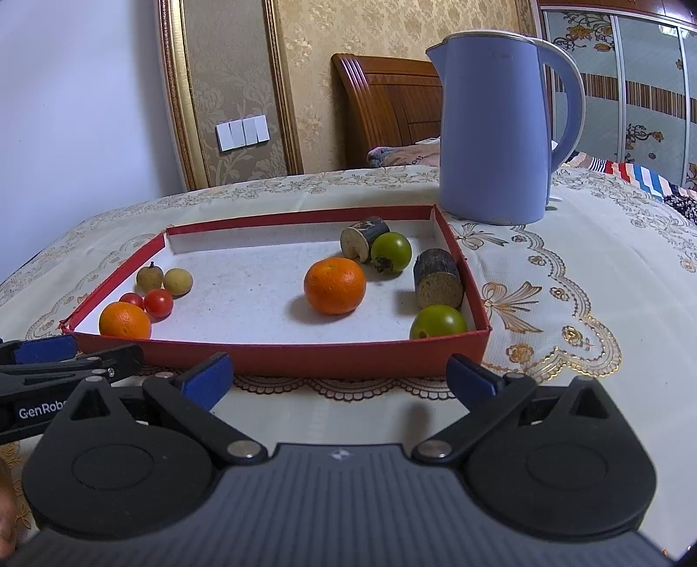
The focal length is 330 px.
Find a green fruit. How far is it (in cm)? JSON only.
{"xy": [436, 319], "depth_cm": 17.1}
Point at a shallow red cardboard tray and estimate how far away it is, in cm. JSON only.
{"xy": [245, 308], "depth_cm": 25.5}
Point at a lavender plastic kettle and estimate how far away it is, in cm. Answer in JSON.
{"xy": [499, 160], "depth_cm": 31.6}
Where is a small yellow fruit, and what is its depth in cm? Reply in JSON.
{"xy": [177, 282], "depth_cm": 27.1}
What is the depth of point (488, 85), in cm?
28.5
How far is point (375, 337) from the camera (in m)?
0.209
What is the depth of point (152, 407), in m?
0.073
